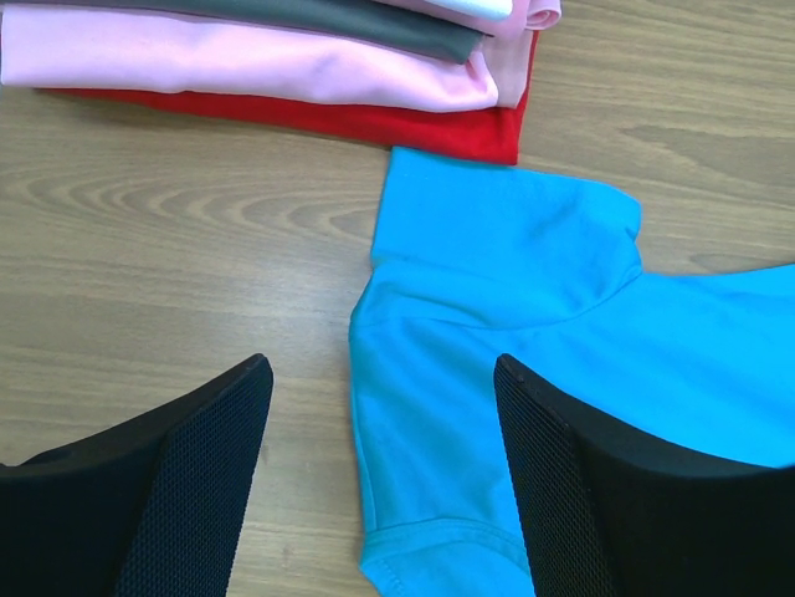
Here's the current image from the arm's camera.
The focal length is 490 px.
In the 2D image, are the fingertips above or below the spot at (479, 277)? Below.
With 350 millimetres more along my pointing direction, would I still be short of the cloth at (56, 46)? No.
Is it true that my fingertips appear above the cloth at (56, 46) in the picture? No.
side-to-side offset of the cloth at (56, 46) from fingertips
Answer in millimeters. left by 150
